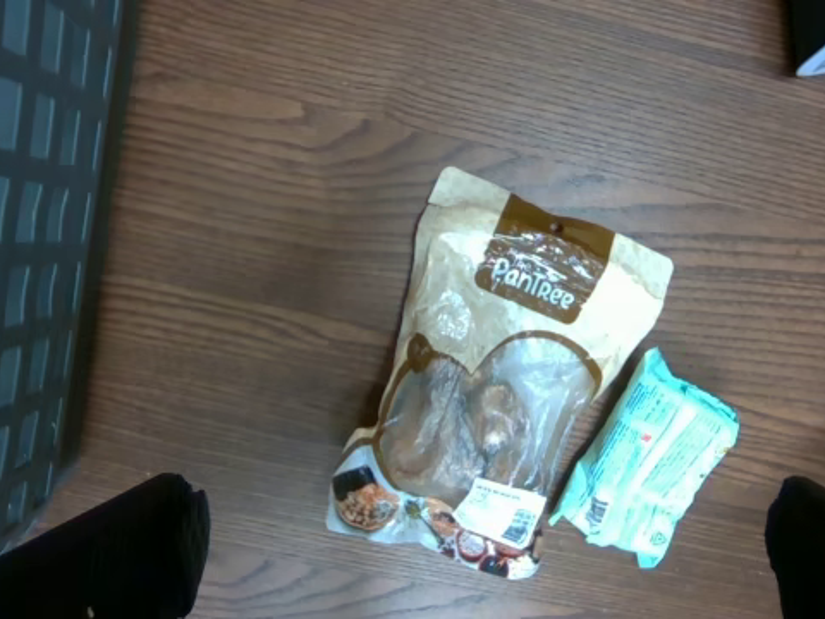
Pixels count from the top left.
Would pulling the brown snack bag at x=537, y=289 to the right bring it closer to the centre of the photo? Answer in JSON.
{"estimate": "no"}
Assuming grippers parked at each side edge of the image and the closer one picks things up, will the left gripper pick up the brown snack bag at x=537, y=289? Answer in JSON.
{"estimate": "no"}
